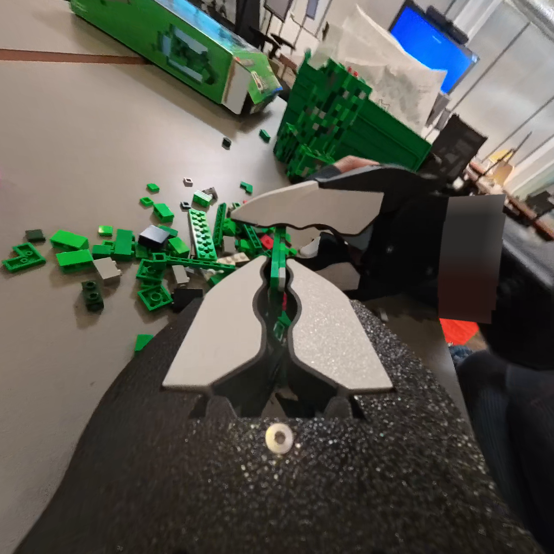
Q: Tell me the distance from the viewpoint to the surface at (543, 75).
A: 423.1 centimeters.
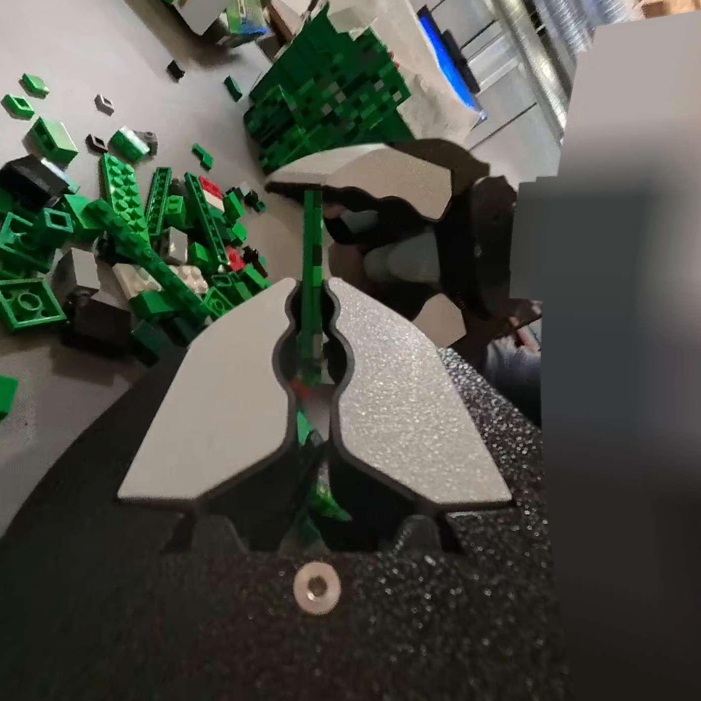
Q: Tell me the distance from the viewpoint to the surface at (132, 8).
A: 28.4 centimeters.
